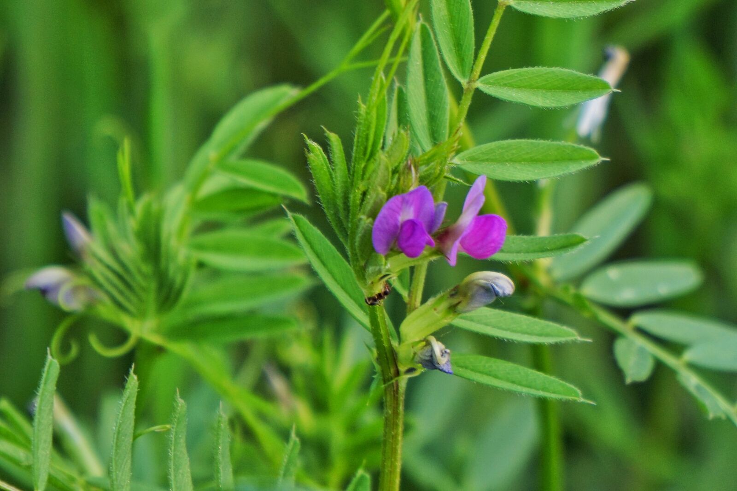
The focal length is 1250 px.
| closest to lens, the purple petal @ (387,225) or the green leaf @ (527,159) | purple petal |
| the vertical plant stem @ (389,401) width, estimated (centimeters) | 0.3 |
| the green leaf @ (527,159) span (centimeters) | 2.3 |
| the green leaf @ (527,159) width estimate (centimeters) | 0.6 |
